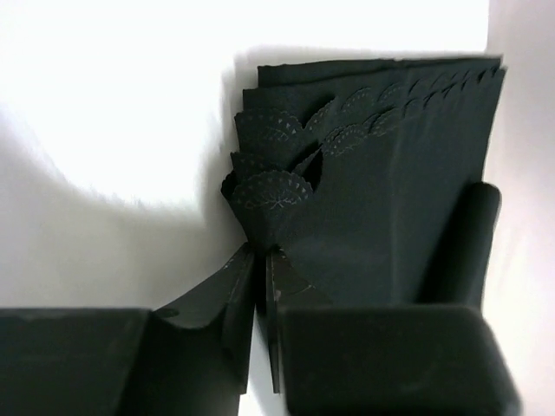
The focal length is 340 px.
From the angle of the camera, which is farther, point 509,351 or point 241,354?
point 509,351

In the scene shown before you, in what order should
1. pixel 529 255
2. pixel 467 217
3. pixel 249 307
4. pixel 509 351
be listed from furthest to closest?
1. pixel 509 351
2. pixel 529 255
3. pixel 467 217
4. pixel 249 307

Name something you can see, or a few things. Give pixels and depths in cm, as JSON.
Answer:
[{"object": "mat", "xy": [373, 173], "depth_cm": 20.2}]

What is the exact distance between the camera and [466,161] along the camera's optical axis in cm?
34.1

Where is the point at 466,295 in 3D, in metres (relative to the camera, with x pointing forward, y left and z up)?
(0.310, -0.172, -0.076)

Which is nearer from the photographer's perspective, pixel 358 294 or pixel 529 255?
pixel 358 294

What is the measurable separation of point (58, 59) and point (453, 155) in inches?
12.34

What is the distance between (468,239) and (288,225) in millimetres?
263

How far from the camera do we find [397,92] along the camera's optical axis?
20.9 centimetres

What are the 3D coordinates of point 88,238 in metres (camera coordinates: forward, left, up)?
(0.101, 0.058, -0.008)

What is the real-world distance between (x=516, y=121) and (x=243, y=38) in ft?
1.28

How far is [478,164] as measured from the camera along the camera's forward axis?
1.233 ft

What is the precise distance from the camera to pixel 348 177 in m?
0.18

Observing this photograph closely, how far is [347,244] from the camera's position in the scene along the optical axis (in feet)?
0.64

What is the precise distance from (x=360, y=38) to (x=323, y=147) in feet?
0.21

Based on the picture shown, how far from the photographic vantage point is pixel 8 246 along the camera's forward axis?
8.8 centimetres

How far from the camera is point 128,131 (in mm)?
103

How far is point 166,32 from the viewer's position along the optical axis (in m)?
0.10
